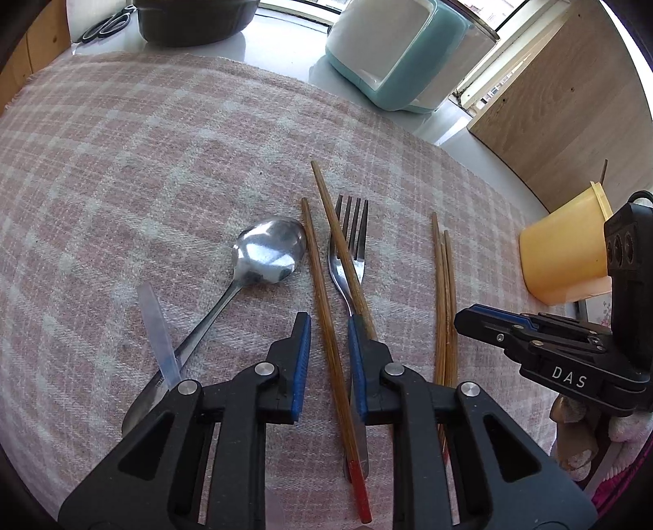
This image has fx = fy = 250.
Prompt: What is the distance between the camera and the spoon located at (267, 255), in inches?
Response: ~5.0 inches

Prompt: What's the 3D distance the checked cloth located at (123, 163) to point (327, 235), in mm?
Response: ~148 millimeters

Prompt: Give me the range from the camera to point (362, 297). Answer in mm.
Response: ~135 millimeters

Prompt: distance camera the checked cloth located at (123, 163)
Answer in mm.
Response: ~115 millimeters

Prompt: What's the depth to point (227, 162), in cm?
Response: ~14.4 centimeters

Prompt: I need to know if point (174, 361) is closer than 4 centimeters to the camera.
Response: no

